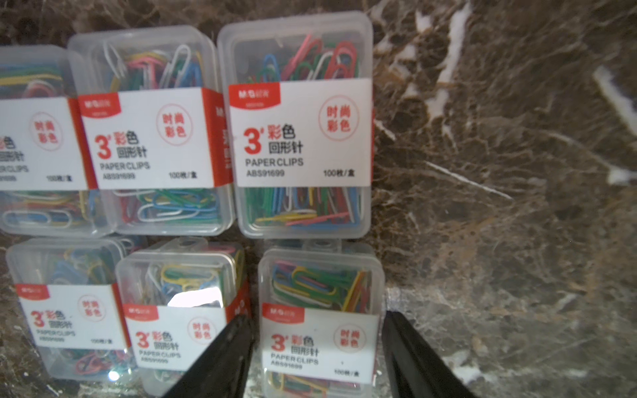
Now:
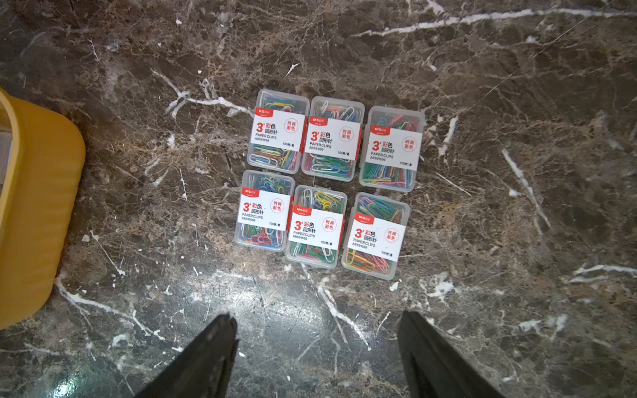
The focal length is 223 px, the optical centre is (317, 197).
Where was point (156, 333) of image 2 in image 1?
out of view
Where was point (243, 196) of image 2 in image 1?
[24, 300]
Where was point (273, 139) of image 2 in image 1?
[24, 173]
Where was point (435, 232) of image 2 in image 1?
[437, 284]
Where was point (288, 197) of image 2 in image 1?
[107, 289]
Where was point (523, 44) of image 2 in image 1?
out of view
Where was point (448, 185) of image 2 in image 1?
[457, 186]
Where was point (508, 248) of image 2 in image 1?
[599, 295]
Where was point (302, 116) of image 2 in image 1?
[62, 103]
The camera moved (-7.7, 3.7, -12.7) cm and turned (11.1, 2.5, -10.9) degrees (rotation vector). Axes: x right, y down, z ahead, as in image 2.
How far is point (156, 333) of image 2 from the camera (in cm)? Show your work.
In image 1: out of view, so can't triangulate
Depth by eye ≈ 25.4 cm
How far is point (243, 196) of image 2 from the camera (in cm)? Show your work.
In image 1: (24, 300)
Lens distortion: small, but non-square pixels can throw off triangulation
Depth by eye ≈ 21.6 cm
